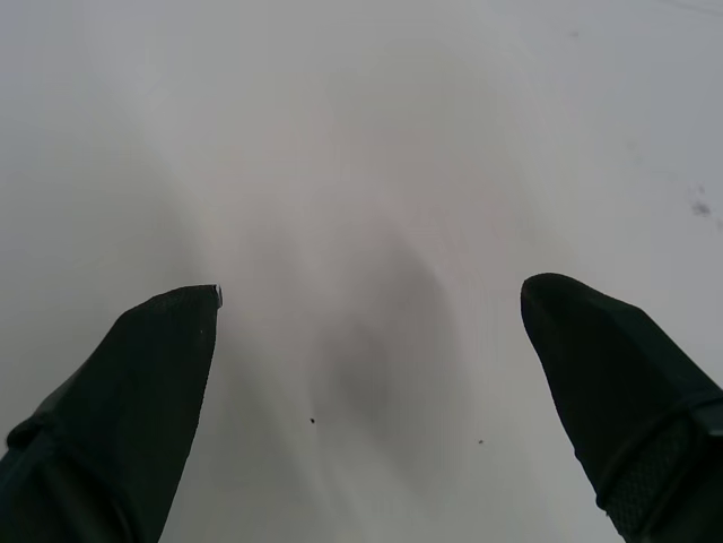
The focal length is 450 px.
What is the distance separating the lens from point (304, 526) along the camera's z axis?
0.11 m

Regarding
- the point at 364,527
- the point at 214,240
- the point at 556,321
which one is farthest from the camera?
the point at 214,240

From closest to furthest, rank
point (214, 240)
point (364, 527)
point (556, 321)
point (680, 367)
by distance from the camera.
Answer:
point (680, 367), point (556, 321), point (364, 527), point (214, 240)

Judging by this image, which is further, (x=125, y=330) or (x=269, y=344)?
(x=269, y=344)

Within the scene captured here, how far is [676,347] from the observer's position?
6.5 centimetres

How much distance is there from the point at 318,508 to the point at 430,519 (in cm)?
2.8

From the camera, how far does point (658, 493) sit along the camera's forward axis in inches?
2.40

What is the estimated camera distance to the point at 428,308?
13.8cm

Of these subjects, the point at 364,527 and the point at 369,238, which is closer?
the point at 364,527

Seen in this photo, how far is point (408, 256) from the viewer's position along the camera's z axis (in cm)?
14.6

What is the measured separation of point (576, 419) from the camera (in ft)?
0.25

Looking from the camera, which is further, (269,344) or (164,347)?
(269,344)

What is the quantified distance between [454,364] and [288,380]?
4.8 cm

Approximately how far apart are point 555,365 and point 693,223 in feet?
0.45

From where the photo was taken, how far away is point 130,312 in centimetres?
7.6

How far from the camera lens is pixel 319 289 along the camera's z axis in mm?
136

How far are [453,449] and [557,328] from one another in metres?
0.05

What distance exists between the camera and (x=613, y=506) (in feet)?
0.22

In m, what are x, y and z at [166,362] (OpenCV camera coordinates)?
(-0.031, 0.015, 0.073)

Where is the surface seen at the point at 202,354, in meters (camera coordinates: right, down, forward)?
(-0.030, 0.016, 0.087)

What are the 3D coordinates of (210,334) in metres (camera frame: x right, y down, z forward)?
(-0.030, 0.013, 0.091)

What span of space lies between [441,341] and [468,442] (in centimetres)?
2.9
